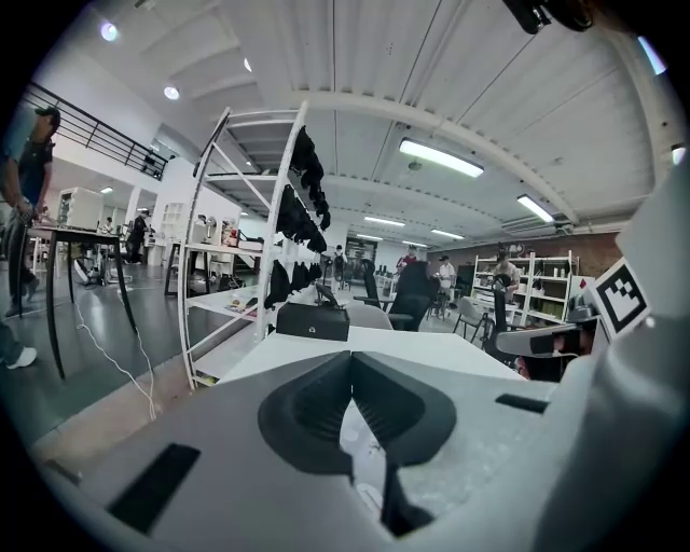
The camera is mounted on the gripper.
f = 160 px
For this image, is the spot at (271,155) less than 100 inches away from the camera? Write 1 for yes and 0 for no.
1
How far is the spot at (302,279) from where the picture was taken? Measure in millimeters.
1289 millimeters.
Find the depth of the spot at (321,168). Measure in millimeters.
1128 millimeters.
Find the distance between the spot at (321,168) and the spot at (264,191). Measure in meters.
0.485 meters.
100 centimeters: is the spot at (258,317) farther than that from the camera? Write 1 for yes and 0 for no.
0
